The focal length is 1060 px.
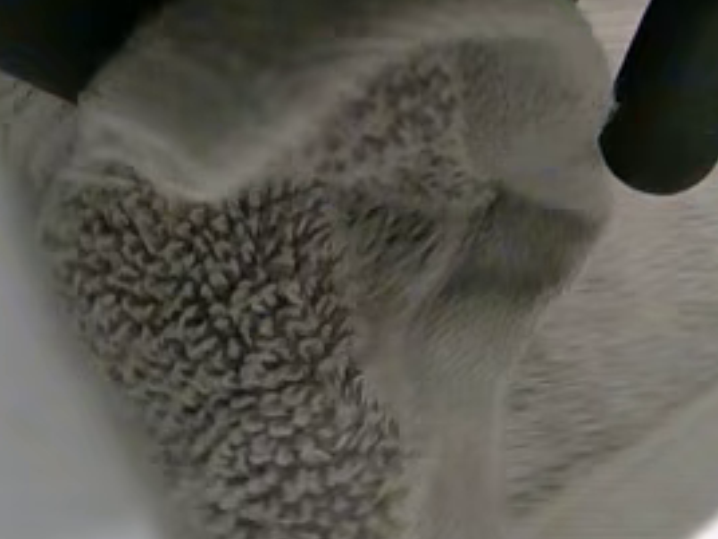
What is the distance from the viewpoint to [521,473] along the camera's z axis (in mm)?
155

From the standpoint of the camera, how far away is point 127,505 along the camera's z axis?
0.388 ft

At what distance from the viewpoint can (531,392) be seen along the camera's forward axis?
16.3 cm

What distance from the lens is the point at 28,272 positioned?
0.121 meters

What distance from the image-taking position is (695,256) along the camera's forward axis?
0.209m

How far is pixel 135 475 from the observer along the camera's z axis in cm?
12.0

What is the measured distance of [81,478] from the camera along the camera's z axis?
0.381 feet

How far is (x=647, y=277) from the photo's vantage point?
195 mm
